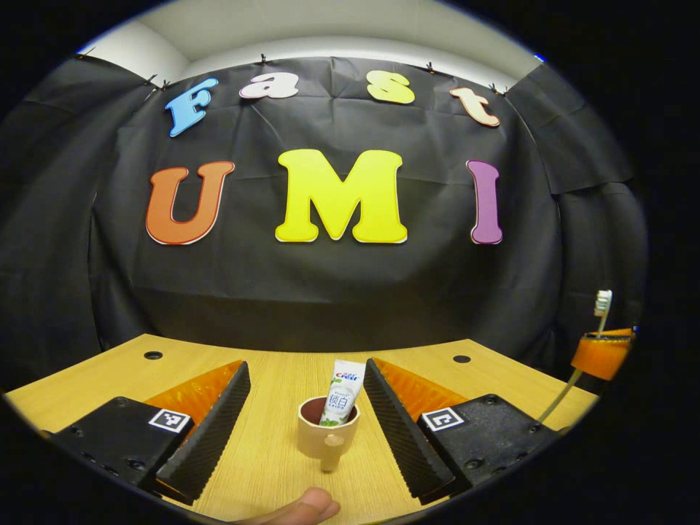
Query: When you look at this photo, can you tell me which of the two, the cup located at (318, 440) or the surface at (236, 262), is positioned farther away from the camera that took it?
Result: the surface at (236, 262)
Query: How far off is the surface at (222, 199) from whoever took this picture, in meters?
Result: 0.529 m
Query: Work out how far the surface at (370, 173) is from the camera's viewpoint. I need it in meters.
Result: 0.570 m
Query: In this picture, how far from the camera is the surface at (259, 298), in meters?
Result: 0.522 m
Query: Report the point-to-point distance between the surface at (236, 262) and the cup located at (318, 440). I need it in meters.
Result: 0.476 m
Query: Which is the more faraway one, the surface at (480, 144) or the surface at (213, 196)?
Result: the surface at (480, 144)
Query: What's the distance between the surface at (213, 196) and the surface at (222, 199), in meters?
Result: 0.031 m
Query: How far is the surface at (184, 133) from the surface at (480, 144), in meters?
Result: 0.995 m
